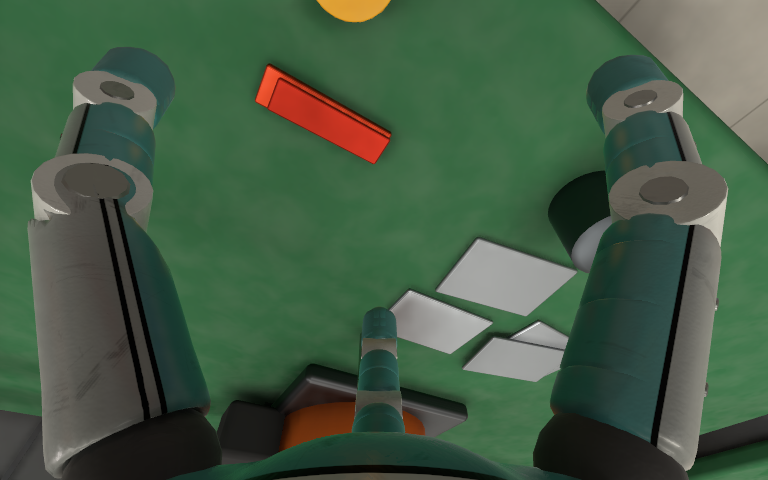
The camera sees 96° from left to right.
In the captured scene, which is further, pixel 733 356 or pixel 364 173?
pixel 733 356

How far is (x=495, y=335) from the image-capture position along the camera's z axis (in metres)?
0.471

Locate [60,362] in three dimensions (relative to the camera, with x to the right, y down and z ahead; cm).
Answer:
(-4.5, 1.7, 4.8)

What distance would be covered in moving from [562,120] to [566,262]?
0.554ft

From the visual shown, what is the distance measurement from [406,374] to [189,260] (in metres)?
0.351

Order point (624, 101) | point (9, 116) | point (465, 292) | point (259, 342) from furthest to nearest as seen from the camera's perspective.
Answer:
point (259, 342), point (465, 292), point (9, 116), point (624, 101)

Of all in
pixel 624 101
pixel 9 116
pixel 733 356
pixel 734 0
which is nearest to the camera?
pixel 624 101

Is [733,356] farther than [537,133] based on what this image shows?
Yes

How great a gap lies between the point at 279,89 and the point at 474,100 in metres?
0.140

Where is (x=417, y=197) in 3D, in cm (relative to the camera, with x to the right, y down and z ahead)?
(3.0, -3.9, 31.7)

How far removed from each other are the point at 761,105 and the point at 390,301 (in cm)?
148.5

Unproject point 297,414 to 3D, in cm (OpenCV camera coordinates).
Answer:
(-13.7, 27.6, 55.2)

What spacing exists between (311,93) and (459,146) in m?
0.122

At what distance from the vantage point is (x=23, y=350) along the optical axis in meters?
0.486

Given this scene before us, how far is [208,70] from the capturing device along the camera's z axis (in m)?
0.243

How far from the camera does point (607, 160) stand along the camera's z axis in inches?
3.32

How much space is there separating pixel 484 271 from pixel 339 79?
0.789ft

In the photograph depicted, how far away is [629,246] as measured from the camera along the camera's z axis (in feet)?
0.202

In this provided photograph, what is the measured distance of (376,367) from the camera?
150 millimetres

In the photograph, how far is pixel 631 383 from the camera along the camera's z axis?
0.048 meters

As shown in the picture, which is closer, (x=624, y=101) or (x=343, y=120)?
(x=624, y=101)

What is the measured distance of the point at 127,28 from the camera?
0.739ft

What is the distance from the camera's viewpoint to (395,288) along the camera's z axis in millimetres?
403
